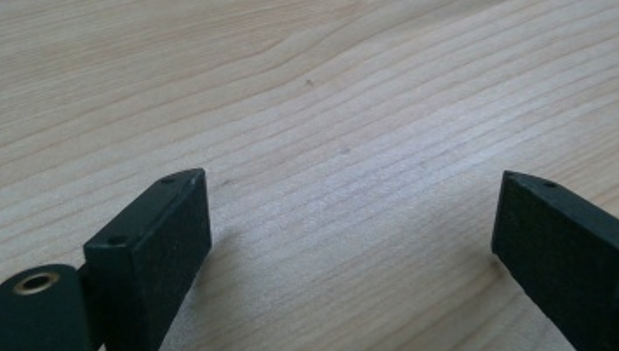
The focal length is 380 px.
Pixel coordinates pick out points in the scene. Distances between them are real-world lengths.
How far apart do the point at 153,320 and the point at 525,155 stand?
6.24 inches

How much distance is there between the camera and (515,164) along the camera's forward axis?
0.527 ft

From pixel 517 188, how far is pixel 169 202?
7.7 centimetres

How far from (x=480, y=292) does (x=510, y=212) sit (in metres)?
0.06

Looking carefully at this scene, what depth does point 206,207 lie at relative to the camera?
0.10 metres

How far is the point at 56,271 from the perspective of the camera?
0.217 feet

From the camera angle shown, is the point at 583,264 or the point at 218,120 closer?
the point at 583,264

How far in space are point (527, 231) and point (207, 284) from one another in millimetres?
96

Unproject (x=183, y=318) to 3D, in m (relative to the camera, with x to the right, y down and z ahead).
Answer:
(-0.040, 0.045, 0.120)

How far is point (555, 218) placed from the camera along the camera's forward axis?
0.234 ft

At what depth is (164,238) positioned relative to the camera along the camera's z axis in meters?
0.08

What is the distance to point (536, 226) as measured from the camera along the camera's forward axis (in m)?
0.08

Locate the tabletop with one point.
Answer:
[294,92]

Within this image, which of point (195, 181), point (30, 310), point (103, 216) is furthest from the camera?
point (103, 216)

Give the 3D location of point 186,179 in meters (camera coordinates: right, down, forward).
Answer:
(-0.030, 0.001, 0.094)

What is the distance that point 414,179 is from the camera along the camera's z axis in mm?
154

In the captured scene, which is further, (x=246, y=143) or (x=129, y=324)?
(x=246, y=143)

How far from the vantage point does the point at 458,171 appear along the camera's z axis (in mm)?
157
